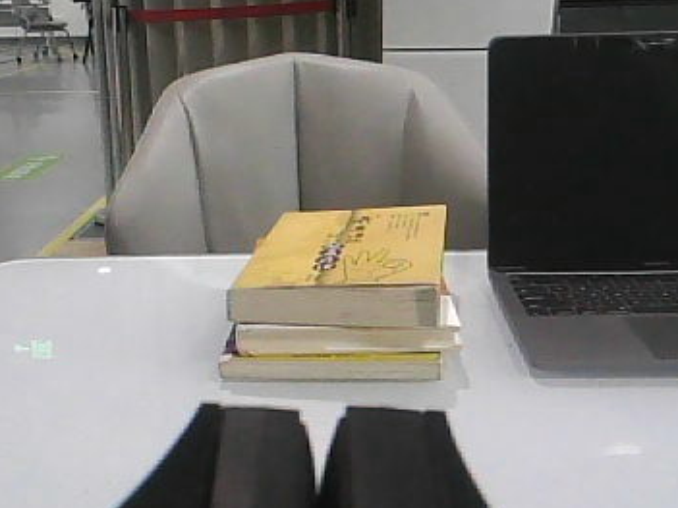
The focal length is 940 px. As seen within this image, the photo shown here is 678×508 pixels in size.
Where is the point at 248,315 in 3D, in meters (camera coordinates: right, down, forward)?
(-0.062, 0.042, 0.647)

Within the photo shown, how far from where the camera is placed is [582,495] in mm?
507

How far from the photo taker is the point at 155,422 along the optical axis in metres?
0.597

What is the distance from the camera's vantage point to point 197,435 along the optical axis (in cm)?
10.9

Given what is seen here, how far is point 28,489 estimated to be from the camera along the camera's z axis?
0.520 m

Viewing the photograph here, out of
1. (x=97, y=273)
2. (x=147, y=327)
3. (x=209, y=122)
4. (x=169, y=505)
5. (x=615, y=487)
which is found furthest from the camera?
(x=209, y=122)

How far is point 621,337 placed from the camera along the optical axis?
0.692 m

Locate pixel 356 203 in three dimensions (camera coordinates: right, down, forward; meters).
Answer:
(0.022, -0.064, 1.198)

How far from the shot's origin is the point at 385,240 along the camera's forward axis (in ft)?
2.417

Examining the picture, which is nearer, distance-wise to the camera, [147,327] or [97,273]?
[147,327]

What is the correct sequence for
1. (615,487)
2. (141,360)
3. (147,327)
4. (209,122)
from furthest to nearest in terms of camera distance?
1. (209,122)
2. (147,327)
3. (141,360)
4. (615,487)

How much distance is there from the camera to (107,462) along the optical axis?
1.794 feet

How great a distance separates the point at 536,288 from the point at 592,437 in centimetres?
24.3

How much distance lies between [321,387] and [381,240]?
0.147 meters

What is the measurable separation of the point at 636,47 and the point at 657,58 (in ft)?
0.068

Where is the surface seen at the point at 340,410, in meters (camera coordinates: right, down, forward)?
(0.001, 0.100, 0.607)

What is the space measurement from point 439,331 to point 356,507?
1.814 feet

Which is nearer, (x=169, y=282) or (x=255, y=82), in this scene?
(x=169, y=282)

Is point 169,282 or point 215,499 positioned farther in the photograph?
point 169,282

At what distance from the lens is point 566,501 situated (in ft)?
1.645

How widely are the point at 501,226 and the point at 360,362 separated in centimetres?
25.2

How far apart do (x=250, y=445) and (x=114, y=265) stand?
83.3 cm

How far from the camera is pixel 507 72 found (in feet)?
2.680
